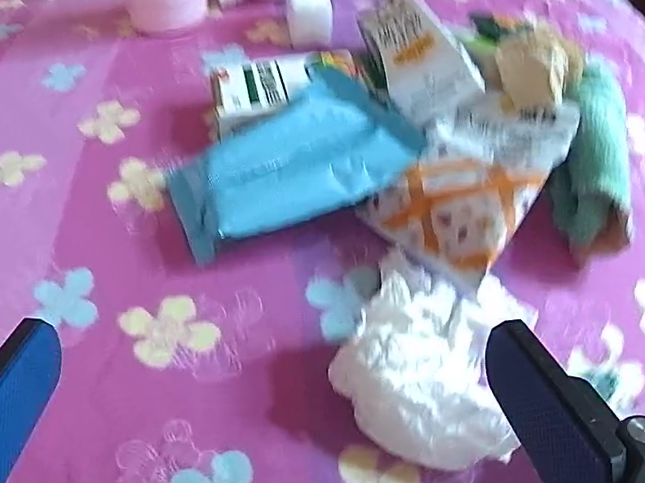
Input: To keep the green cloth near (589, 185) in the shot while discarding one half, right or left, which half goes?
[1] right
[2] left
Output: [2] left
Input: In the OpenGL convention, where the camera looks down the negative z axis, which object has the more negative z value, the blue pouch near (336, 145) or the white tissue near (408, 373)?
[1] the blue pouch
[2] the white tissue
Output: [1] the blue pouch
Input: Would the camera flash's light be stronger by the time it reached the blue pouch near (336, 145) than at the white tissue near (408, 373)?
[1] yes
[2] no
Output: [2] no
